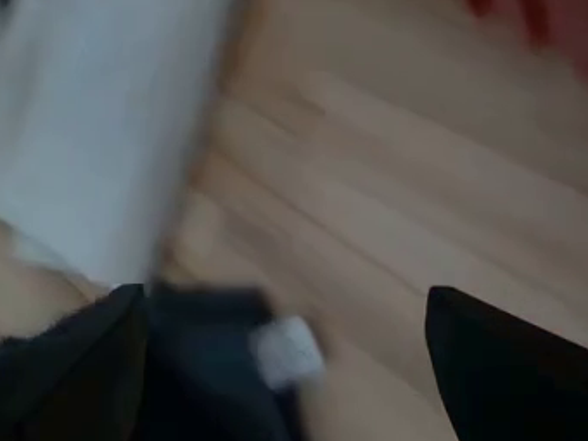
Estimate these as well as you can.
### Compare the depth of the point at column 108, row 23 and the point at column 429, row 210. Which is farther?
The point at column 108, row 23.

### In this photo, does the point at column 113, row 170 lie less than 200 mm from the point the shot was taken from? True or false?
False.

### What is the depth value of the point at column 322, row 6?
Approximately 372 mm.

